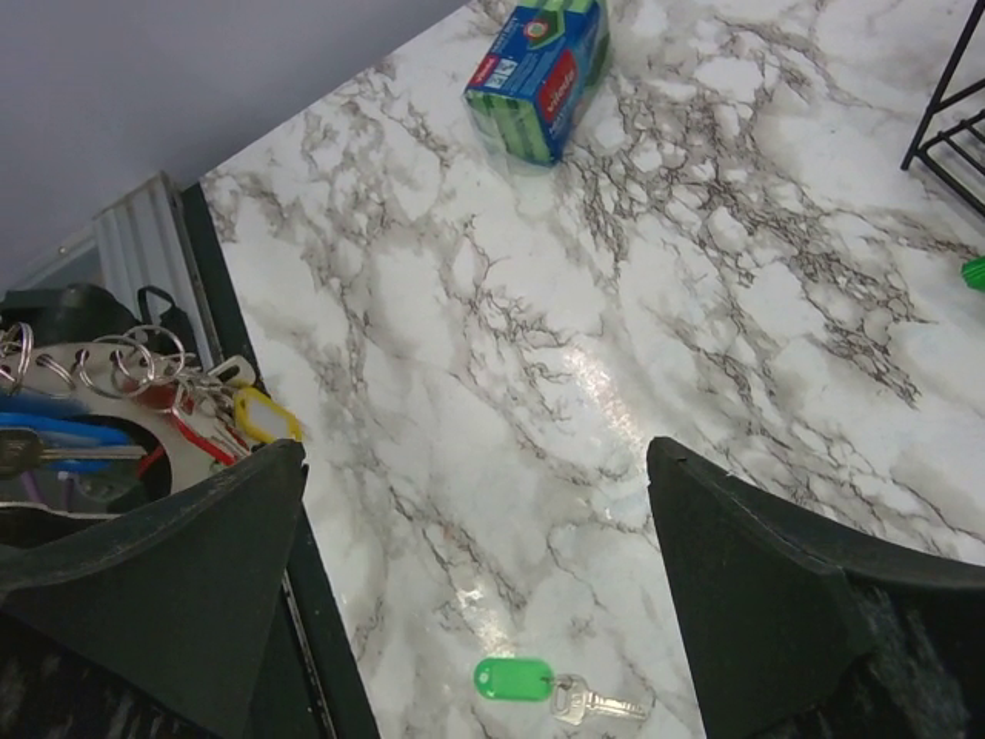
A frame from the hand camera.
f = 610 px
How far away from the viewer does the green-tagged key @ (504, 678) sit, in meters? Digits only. 0.357
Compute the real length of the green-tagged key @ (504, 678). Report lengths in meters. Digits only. 0.048
